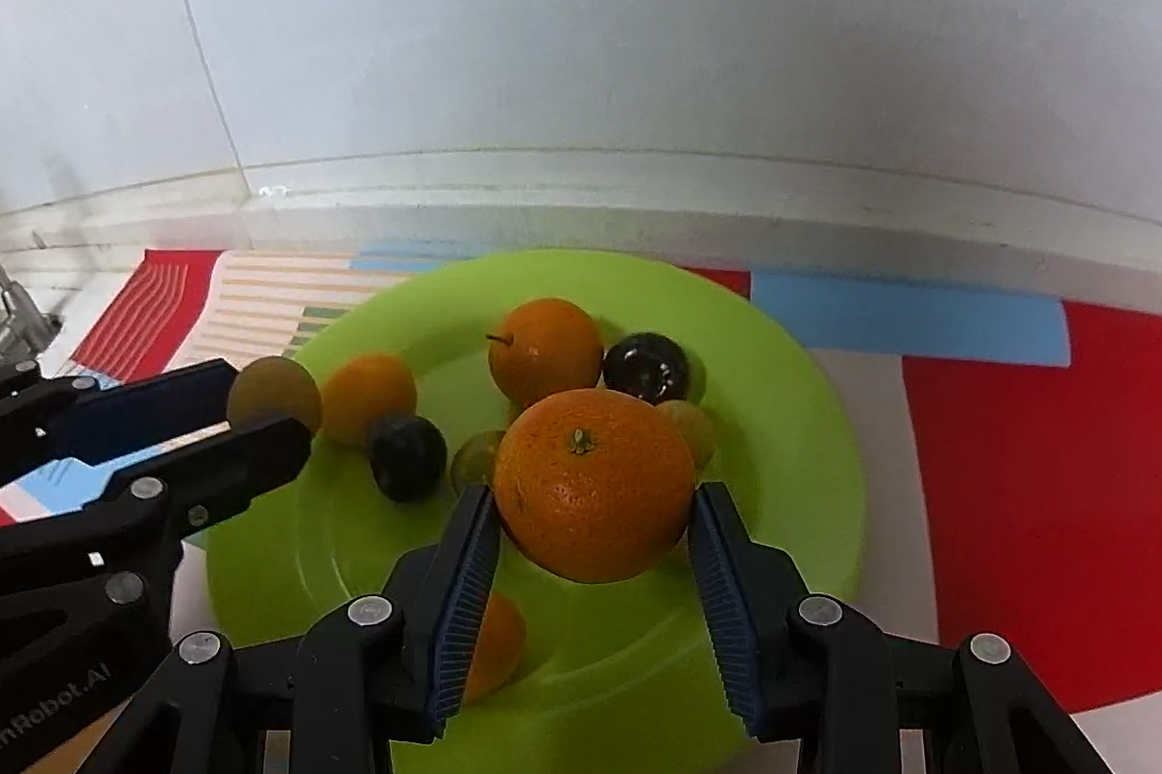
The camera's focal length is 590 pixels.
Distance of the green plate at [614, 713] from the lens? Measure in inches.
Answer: Approximately 5.1 inches.
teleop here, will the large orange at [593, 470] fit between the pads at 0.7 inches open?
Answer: nope
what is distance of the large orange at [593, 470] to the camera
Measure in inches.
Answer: Depth: 4.1 inches.
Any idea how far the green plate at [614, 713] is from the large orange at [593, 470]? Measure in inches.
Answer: About 3.0 inches, straight-line.
